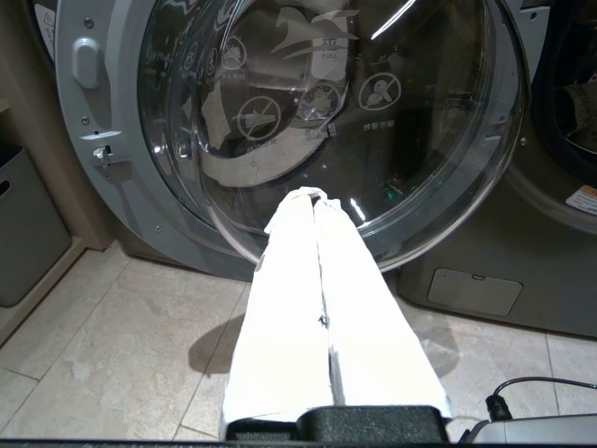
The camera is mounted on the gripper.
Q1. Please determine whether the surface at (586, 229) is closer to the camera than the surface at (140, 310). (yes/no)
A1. yes

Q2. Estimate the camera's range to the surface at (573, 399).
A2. I'd estimate 0.786 m.

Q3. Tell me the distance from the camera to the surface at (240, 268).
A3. It's about 0.570 m away.

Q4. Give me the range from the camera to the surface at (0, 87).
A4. Approximately 0.794 m.

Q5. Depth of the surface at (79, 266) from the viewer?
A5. Roughly 1.064 m.

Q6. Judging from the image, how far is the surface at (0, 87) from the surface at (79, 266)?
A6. Roughly 0.474 m.

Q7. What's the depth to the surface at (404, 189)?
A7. It's roughly 0.571 m from the lens.

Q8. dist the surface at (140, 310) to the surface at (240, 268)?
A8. 0.513 m

